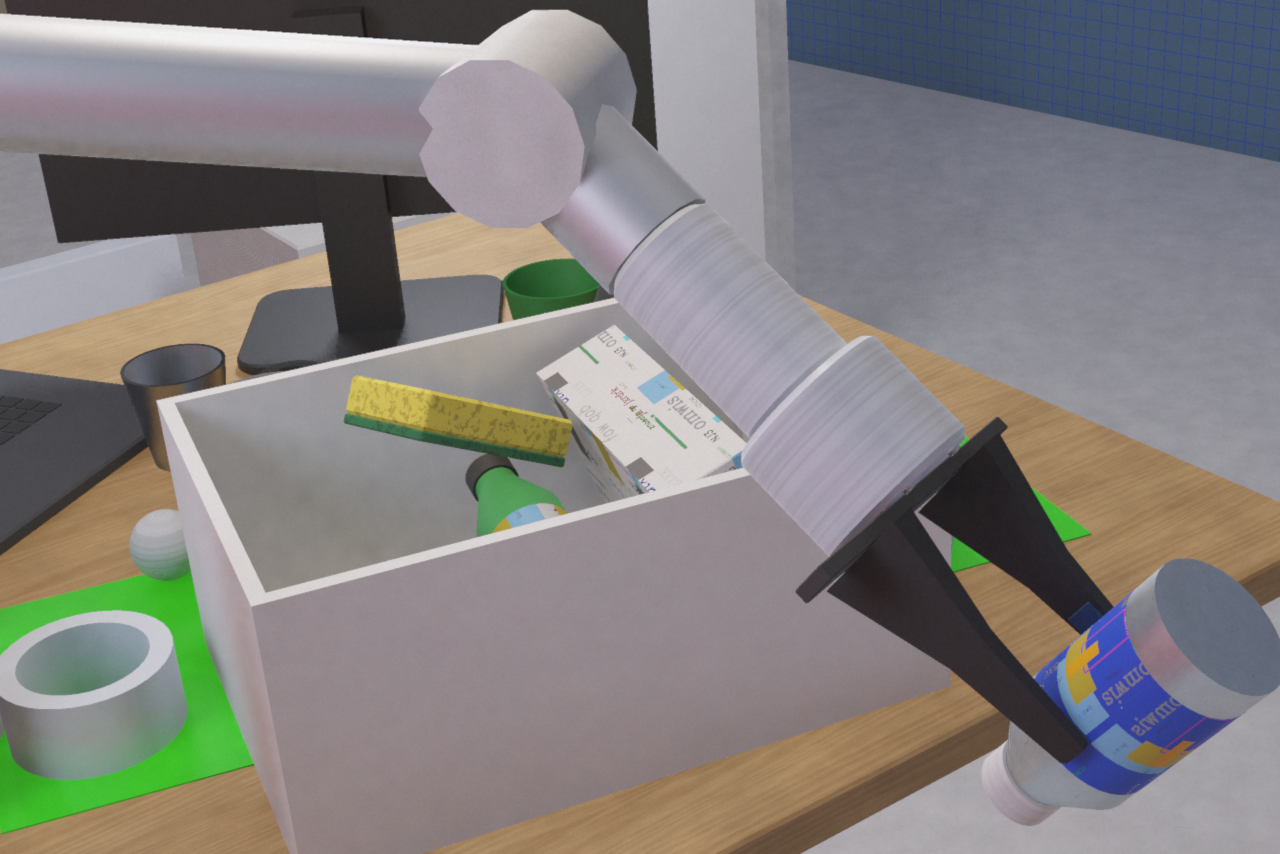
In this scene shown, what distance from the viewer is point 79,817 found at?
1022 mm

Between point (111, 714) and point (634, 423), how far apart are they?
0.334 metres

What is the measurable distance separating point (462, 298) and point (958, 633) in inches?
41.79

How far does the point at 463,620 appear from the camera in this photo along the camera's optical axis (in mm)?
926

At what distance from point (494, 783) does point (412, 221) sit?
1.946m

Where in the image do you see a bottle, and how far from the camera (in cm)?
(1142, 692), 60.3 cm

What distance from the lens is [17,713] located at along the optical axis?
1040mm

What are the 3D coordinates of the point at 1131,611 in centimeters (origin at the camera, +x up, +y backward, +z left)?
(-6.0, -61.0, -16.0)

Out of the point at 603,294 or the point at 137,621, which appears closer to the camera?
the point at 137,621

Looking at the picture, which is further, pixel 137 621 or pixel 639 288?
pixel 137 621

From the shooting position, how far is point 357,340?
1.569 meters

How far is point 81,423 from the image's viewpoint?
145.4 centimetres

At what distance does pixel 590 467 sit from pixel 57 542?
1.319ft

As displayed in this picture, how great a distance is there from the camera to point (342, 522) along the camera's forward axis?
1164 mm

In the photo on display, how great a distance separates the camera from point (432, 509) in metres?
1.186

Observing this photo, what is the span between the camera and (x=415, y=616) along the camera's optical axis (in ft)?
3.000

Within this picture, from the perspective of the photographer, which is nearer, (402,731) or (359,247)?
(402,731)

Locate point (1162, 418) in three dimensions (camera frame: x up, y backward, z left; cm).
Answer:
(1.5, -335.9, -94.0)
